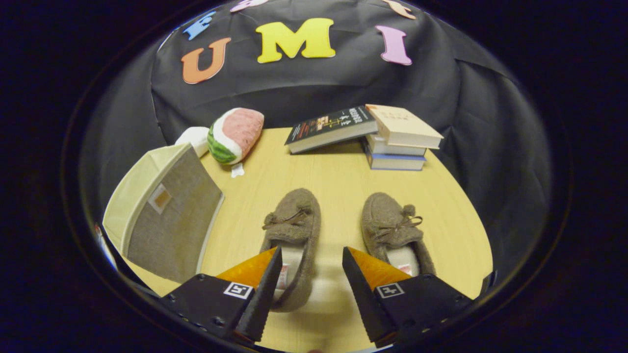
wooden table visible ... true
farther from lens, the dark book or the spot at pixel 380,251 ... dark book
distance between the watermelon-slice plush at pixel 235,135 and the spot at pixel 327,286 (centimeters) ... 45.6
